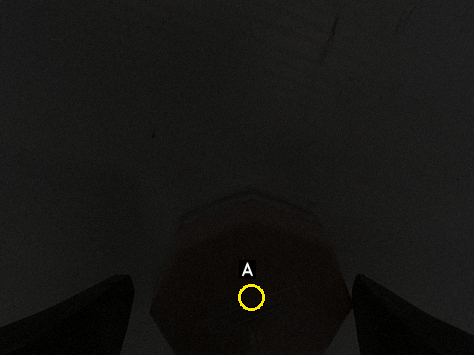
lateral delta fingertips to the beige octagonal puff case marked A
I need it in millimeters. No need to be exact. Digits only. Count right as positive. 4
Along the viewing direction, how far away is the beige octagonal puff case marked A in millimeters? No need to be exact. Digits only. 135
